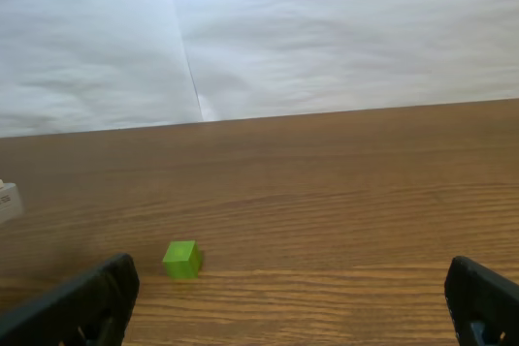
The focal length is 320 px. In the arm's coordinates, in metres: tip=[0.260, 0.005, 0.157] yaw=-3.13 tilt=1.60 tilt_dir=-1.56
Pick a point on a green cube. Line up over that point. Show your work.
Green cube: pixel (181, 260)
Going straight down, the gripper lands: below the image
Error right in the image ≈ -0.130 m
Error up in the image ≈ 0.137 m
Image right, in the arm's axes = (cos(yaw), sin(yaw)) = (cos(-3.13), sin(-3.13)) = (-1.000, -0.012)
Image up, in the arm's axes = (-sin(yaw), cos(yaw)) = (0.012, -1.000)
Move = error right × image right + error up × image up = -0.130 × (-1.000, -0.012) + 0.137 × (0.012, -1.000) = (0.132, -0.135) m
Target = tip + move = (0.260, 0.005) + (0.132, -0.135) = (0.392, -0.130) m
Distance to move = √(0.132² + (-0.135)²) = 0.189 m
Lined up to begin with (within 0.02 m)? 0.189 ≥ 0.02, so no
